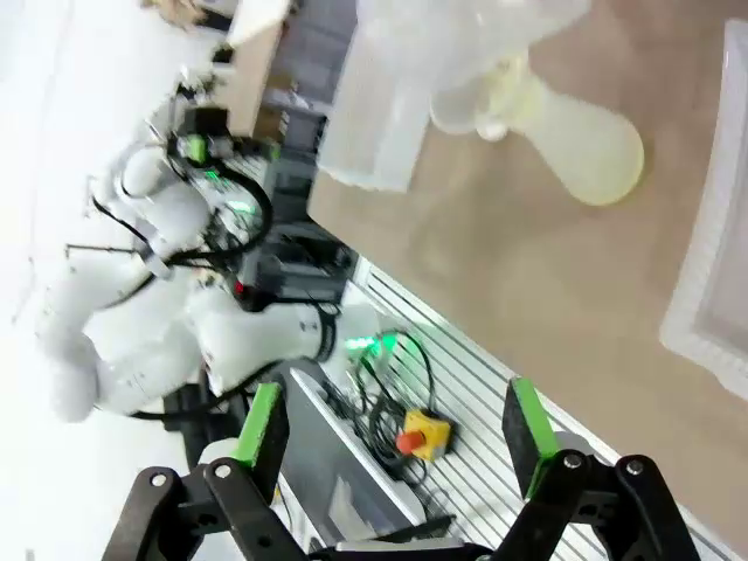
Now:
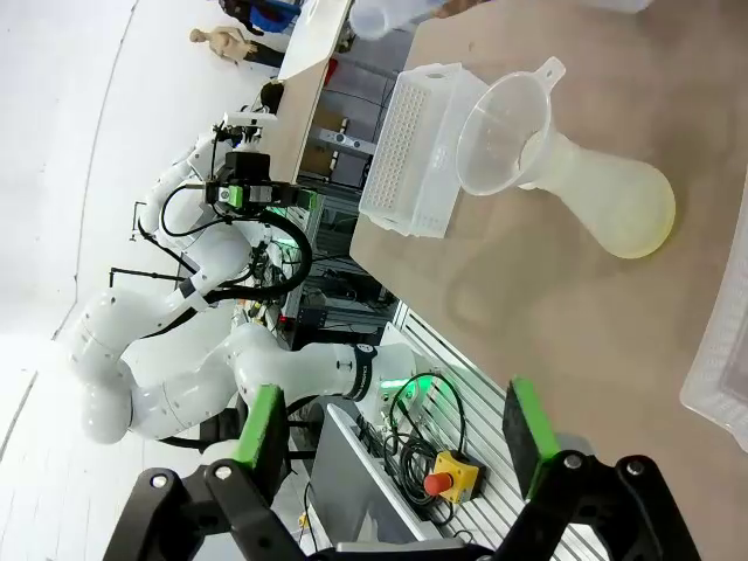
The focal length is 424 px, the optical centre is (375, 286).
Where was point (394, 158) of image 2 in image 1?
[352, 115]
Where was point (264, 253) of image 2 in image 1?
[219, 221]
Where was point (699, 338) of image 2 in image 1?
[673, 282]
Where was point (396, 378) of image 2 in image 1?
[361, 336]
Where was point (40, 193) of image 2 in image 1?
out of view
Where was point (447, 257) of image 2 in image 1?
[409, 211]
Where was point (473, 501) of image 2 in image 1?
[446, 459]
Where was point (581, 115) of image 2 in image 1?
[546, 67]
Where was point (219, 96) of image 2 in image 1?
[168, 66]
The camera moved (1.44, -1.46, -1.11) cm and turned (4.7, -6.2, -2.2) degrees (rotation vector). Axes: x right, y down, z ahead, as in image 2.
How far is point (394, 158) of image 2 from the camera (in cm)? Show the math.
Same point in image 1: (352, 115)
Lens distortion: too large to triangulate
Depth ≈ 80.6 cm
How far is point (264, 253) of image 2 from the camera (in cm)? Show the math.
Same point in image 1: (219, 221)
Lens distortion: too large to triangulate
Depth ≈ 198.9 cm
